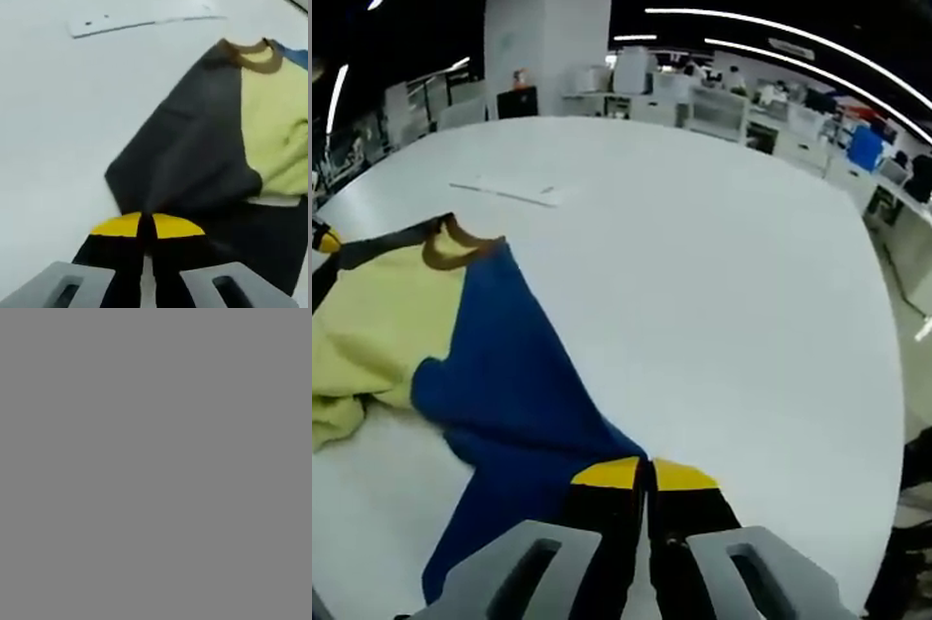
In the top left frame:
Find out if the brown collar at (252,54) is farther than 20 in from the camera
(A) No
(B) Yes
A
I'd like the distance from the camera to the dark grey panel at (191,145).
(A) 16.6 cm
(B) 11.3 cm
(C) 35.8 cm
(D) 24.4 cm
A
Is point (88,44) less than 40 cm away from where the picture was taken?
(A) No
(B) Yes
B
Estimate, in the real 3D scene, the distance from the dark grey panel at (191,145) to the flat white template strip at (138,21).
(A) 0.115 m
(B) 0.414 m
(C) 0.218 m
C
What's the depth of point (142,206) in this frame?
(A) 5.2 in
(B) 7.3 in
A
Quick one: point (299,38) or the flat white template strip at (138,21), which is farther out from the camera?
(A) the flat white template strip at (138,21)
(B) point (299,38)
B
